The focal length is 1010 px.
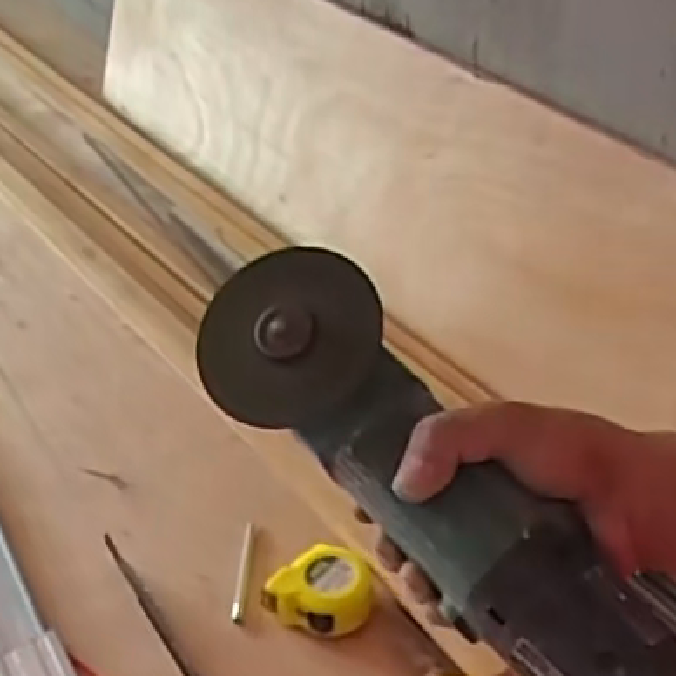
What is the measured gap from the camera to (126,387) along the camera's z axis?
43.40 inches

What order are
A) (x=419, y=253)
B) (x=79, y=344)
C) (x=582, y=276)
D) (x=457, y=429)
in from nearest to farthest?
(x=457, y=429), (x=582, y=276), (x=419, y=253), (x=79, y=344)

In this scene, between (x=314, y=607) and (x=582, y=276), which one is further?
(x=582, y=276)

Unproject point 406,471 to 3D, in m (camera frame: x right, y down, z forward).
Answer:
(0.031, 0.060, 0.456)

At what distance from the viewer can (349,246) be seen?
117.8cm

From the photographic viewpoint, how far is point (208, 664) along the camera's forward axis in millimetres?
797

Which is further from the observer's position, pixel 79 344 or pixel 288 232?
pixel 288 232

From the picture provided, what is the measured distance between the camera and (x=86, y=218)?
4.661 ft

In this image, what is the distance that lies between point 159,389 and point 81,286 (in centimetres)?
26.0

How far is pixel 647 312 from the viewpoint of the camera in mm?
847

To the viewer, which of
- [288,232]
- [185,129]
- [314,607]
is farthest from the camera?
[185,129]

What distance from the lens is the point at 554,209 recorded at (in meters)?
0.919

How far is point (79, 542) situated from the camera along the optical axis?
90.0 centimetres

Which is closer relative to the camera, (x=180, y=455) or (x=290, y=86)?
(x=180, y=455)

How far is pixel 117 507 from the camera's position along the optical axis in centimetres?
93.5

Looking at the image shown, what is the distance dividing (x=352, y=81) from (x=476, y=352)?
42.0 centimetres

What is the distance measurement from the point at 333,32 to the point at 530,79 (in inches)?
14.83

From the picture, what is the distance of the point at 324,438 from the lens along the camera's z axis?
1.599ft

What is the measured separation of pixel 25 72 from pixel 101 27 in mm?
400

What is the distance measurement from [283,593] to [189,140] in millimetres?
985

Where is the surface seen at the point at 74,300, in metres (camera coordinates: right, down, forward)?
(-0.336, -0.048, 1.273)

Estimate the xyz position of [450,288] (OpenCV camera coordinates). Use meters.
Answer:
(0.116, -0.051, 1.047)

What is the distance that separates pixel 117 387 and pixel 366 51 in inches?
19.73
